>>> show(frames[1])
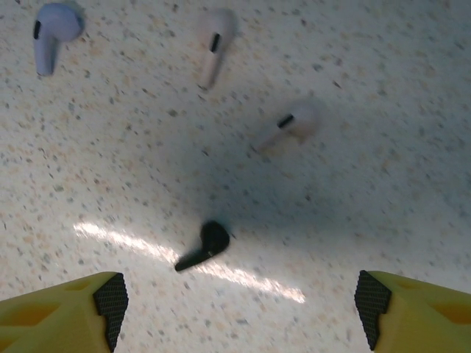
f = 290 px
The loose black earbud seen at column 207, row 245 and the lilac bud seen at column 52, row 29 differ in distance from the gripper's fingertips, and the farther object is the lilac bud.
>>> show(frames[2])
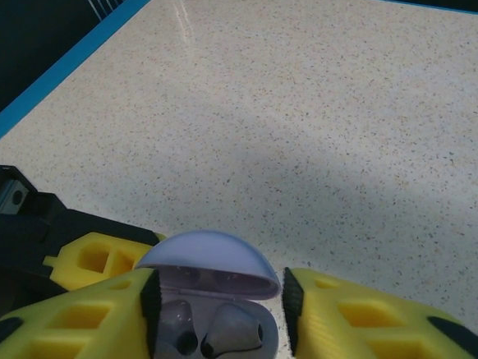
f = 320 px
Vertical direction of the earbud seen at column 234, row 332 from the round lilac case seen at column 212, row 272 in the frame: down
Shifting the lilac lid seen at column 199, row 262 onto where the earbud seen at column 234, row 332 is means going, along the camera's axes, 1 cm right, 2 cm down and 0 cm forward.
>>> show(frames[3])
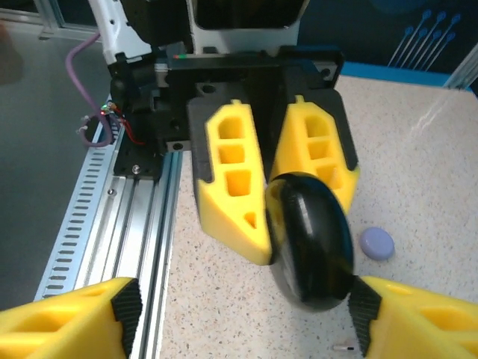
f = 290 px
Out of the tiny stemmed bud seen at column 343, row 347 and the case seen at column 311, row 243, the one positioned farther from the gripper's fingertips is the tiny stemmed bud.
